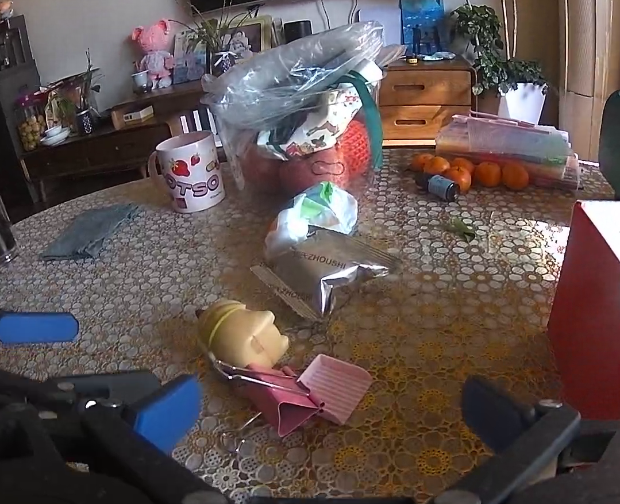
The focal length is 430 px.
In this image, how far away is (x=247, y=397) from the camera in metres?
0.283

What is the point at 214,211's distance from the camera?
0.560 metres

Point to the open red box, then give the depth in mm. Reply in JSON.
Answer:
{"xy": [606, 346], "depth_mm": 184}

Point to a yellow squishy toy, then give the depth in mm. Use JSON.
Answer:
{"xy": [241, 338], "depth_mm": 273}

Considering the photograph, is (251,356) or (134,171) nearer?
(251,356)

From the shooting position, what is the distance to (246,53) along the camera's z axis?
192.7cm

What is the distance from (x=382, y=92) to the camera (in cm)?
162.2

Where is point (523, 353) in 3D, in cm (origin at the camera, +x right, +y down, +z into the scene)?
(15.4, 7.2, 27.6)

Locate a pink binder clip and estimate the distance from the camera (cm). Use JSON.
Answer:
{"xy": [296, 398], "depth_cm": 24.2}

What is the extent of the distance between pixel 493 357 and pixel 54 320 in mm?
292

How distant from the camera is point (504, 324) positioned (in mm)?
306

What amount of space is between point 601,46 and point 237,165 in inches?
59.62

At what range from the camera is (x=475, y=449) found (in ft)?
0.722

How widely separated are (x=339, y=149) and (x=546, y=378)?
0.352 metres

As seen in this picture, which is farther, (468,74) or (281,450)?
(468,74)

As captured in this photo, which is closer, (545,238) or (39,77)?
(545,238)

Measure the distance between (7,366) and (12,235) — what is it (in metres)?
0.302

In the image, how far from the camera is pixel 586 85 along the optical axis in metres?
1.324

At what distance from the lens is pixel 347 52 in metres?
0.471

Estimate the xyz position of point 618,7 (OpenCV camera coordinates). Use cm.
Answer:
(111.1, -93.3, 107.7)
